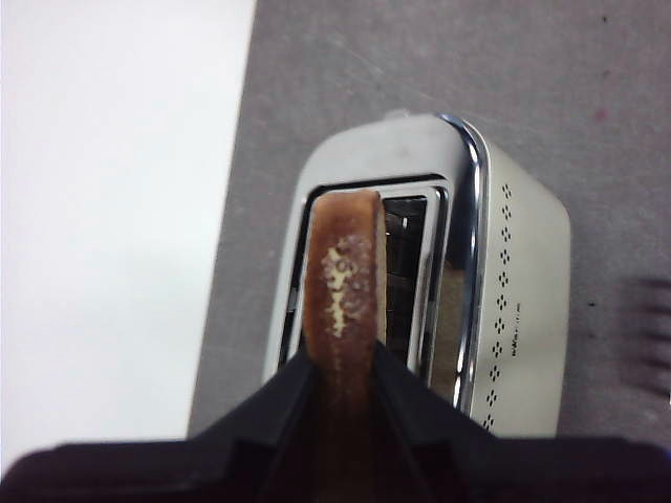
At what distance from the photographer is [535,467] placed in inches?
2.10

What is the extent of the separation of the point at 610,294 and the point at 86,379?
1.893 feet

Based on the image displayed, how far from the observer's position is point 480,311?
0.255 m

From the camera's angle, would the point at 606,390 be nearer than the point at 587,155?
Yes

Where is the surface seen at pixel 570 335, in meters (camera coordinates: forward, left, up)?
(0.382, -0.181, -0.067)

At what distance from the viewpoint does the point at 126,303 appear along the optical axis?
2.048 ft

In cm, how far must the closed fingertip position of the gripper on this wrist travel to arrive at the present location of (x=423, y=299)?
13.9

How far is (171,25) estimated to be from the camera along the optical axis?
0.678 m

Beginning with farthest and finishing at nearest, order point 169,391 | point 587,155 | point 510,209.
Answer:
1. point 169,391
2. point 587,155
3. point 510,209

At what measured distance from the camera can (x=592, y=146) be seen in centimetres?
39.9

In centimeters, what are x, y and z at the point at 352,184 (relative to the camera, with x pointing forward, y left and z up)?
(32.2, -0.6, 4.6)

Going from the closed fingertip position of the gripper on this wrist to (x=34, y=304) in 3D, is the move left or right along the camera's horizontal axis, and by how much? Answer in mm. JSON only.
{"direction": "left", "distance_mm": 351}

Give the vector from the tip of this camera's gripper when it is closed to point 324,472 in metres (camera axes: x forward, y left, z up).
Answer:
(-0.027, 0.004, -0.022)

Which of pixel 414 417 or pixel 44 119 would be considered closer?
pixel 414 417

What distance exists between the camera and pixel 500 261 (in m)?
0.272

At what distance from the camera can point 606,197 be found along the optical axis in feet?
1.260

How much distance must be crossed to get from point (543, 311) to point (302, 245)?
172 mm

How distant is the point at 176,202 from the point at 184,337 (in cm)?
19.5

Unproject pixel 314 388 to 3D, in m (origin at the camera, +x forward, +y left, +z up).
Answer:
(0.105, 0.007, -0.030)

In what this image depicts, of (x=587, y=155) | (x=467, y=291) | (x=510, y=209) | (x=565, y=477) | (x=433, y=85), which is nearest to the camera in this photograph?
(x=565, y=477)

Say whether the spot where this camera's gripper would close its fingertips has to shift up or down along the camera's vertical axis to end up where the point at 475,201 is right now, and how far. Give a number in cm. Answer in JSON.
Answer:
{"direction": "up", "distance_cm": 5.5}

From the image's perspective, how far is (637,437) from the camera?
1.115 ft

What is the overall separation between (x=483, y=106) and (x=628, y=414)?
0.301 meters

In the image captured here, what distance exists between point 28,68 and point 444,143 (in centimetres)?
51.2

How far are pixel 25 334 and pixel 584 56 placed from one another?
2.090ft

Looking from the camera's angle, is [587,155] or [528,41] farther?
[528,41]

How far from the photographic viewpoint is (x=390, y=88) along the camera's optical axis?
56.3cm
